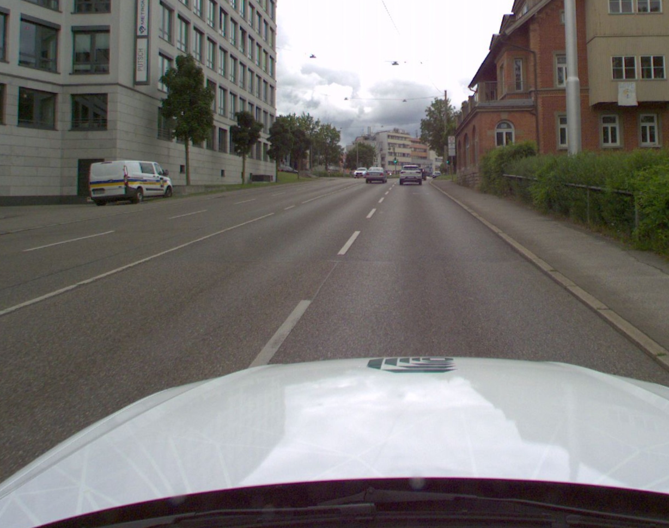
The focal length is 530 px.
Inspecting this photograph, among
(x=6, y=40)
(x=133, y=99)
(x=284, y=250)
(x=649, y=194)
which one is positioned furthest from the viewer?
(x=133, y=99)

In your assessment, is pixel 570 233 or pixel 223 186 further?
pixel 223 186

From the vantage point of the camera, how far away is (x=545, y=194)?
44.9 ft

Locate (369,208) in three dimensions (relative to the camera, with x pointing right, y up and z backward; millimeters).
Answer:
(1256, 1897, -18145)

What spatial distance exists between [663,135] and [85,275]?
2821 centimetres

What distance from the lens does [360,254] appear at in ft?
29.7

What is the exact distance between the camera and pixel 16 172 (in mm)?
28525

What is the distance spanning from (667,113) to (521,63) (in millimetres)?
8223

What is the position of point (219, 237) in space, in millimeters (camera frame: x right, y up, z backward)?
(-2320, 614, -11475)

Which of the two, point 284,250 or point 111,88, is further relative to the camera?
point 111,88

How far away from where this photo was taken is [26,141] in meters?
28.8

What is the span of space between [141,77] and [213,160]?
45.4 feet

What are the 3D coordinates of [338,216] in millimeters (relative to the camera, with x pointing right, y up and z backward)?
(175, 1398, -15504)

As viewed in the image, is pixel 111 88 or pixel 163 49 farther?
pixel 163 49

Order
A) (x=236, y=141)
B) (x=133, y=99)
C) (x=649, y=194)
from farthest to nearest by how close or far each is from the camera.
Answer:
(x=236, y=141) → (x=133, y=99) → (x=649, y=194)

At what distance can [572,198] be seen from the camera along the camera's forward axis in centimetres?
1168

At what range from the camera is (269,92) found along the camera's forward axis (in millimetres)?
59406

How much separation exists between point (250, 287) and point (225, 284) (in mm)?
334

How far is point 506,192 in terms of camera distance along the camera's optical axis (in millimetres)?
20638

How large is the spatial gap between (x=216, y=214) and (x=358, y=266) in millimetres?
10777

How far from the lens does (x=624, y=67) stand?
24.9 m

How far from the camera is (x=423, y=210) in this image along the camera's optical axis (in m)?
17.0

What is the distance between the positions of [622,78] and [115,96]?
27.7 metres
